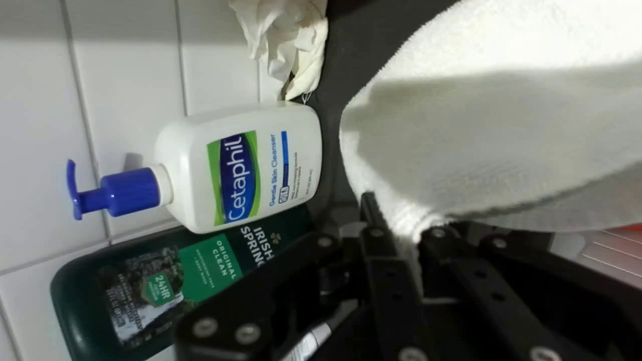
Query: Say the depth of the white Cetaphil pump bottle at (286, 166).
A) 32.7 cm
B) 16.9 cm
C) 8.7 cm
D) 4.5 cm
Result: A) 32.7 cm
Query: depth of the dark green Irish Spring bottle at (170, 281)
A) 9.9 cm
B) 5.8 cm
C) 16.8 cm
D) 28.5 cm
Result: D) 28.5 cm
Query: Which has the larger depth value, the surface at (109, 75) or the white cloth at (466, 125)?
A) the surface at (109, 75)
B) the white cloth at (466, 125)
Result: A) the surface at (109, 75)
